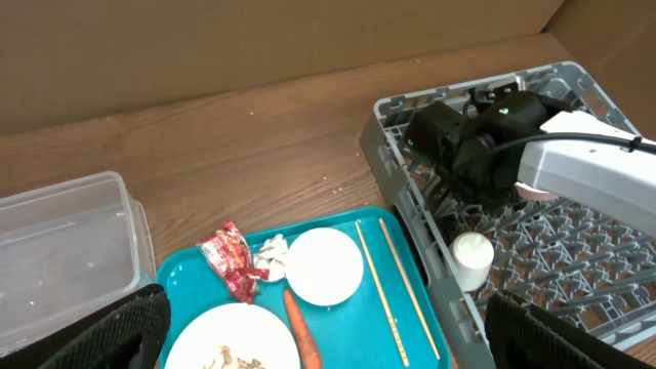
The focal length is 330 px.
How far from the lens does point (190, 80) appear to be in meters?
0.653

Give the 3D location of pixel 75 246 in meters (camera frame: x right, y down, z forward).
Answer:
(-0.408, 0.097, 0.529)

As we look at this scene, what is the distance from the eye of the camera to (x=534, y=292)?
565 mm

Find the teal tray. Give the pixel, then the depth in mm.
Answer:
(349, 328), 519 mm

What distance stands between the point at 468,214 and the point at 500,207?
0.254 meters

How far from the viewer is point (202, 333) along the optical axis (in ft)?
1.576

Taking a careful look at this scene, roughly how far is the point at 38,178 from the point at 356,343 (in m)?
0.615

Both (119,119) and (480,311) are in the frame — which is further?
(119,119)

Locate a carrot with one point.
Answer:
(304,333)

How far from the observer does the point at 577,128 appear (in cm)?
27.8

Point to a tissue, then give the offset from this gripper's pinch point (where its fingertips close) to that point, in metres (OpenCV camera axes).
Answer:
(272, 254), offset (-0.090, 0.075, 0.430)

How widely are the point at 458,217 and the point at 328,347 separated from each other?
0.323m

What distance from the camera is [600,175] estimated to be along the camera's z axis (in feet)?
0.863

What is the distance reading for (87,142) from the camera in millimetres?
623

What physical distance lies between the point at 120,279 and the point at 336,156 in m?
0.424

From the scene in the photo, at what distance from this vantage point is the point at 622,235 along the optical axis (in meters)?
0.631

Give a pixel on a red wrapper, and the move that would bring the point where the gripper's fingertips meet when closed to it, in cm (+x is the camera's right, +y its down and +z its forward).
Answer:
(234,262), offset (-14.9, 8.8, 42.8)

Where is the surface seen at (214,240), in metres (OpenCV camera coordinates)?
(-0.184, 0.087, 0.533)

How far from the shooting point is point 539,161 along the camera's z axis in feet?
0.947

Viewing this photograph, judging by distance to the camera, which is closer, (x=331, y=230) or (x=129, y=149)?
(x=331, y=230)

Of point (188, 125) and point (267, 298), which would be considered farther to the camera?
point (188, 125)
